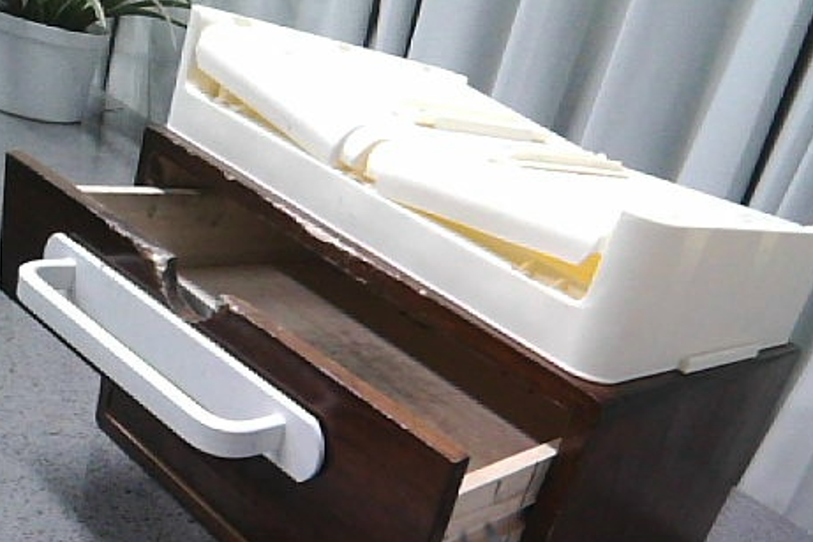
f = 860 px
Prompt: How wide do my fingers need to spread to hold the white bar handle at (219, 406)?
[a] 14 cm [b] 9 cm [c] 6 cm [d] 4 cm
Response: d

Prompt: Give the depth of the potted plant at (37, 36) relative to the camera.
[a] 56 cm [b] 114 cm [c] 230 cm [d] 467 cm
Response: b

Prompt: Say the depth of the white bar handle at (219, 406).
[a] 71 cm [b] 10 cm [c] 37 cm [d] 19 cm
Response: c

